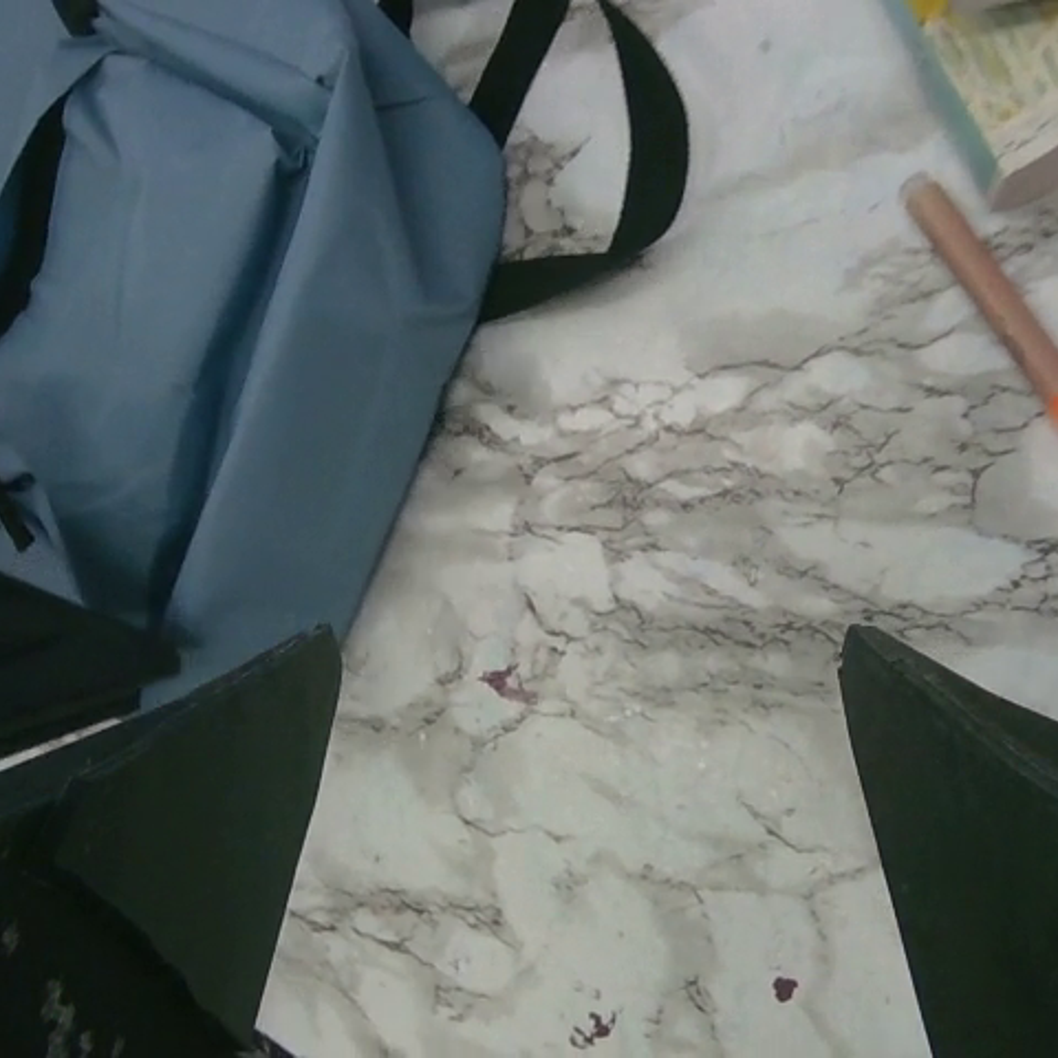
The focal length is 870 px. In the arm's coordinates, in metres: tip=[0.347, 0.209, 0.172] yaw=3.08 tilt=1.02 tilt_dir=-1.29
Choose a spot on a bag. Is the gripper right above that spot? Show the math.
Bag: at (203, 270)
Going straight down, the gripper lands at: (829, 617)
Error right in the picture ≈ -0.205 m
Error up in the picture ≈ 0.130 m
Picture right, in the arm's axes = (cos(yaw), sin(yaw)) = (cos(3.08), sin(3.08)) = (-0.998, 0.062)
Picture up, in the arm's axes = (-sin(yaw), cos(yaw)) = (-0.062, -0.998)
Move = error right × picture right + error up × picture up = -0.205 × (-0.998, 0.062) + 0.130 × (-0.062, -0.998) = (0.197, -0.142) m
New position = tip + move = (0.347, 0.209) + (0.197, -0.142) = (0.544, 0.067) m
Length of the move = √(0.197² + (-0.142)²) = 0.243 m
Lined up (within 0.02 m)? 0.243 ≥ 0.02, so no
